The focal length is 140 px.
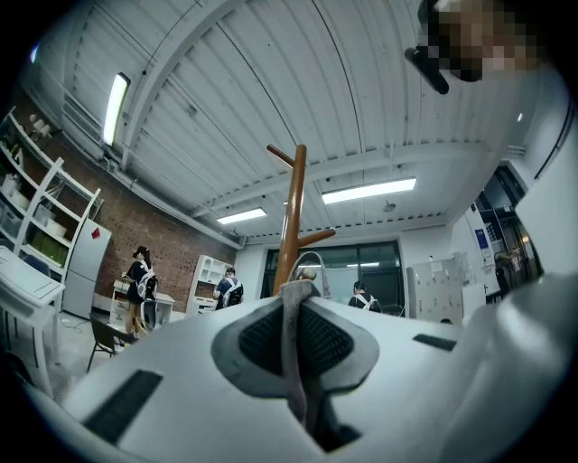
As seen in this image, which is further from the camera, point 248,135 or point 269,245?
point 269,245

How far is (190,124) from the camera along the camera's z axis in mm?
1135

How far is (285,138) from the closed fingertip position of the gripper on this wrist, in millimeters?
1661

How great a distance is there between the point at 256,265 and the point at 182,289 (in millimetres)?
1930

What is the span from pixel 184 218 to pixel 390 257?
4.733m

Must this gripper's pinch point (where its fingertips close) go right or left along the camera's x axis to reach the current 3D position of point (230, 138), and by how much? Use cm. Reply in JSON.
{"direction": "left", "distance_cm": 71.3}

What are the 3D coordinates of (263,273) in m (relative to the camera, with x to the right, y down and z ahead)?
(-0.741, 1.175, 3.642)

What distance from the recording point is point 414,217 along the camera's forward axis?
7.727 ft

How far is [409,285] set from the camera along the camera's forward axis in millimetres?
1919

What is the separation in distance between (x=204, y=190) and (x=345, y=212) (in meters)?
2.713

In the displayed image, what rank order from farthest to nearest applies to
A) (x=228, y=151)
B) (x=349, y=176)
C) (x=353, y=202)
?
1. (x=353, y=202)
2. (x=349, y=176)
3. (x=228, y=151)

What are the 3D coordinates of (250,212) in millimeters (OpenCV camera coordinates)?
(-643, -314, 2161)

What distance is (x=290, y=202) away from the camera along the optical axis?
0.889ft

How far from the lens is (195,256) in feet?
9.431

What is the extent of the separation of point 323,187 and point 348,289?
226.7 cm

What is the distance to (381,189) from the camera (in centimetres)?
137.9

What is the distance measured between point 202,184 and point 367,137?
2.559m

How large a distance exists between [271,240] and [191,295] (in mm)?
2418

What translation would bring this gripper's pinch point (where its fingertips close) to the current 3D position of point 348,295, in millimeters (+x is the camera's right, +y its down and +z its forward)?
(1280, 1367, 2612)

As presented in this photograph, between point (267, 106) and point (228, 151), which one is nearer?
point (267, 106)

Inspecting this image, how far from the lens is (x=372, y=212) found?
2.423 m

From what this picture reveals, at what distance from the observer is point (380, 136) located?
114.9 centimetres

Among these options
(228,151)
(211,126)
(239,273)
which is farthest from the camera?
(239,273)

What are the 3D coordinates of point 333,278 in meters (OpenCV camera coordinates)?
(1.023, 1.098, 3.012)

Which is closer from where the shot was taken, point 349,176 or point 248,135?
point 248,135

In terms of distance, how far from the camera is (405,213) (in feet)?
7.594

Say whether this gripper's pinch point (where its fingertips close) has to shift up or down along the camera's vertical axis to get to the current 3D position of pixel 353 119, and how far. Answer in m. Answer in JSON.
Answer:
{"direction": "up", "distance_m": 1.173}
